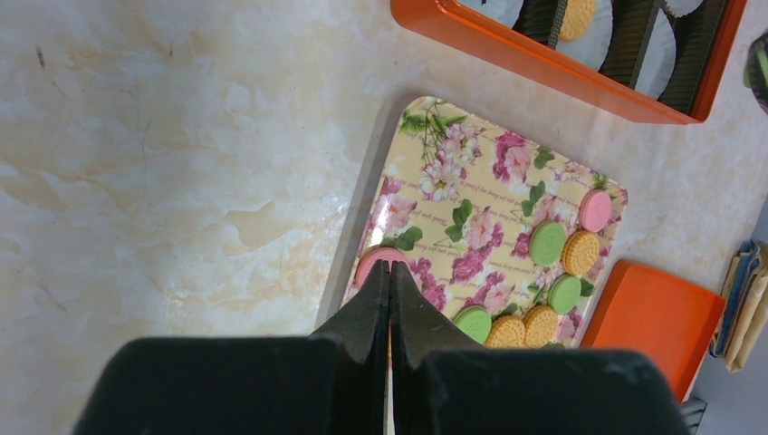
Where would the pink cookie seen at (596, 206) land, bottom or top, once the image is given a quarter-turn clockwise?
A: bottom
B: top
A: bottom
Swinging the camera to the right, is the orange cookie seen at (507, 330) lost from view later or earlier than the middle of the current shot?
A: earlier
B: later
B: later
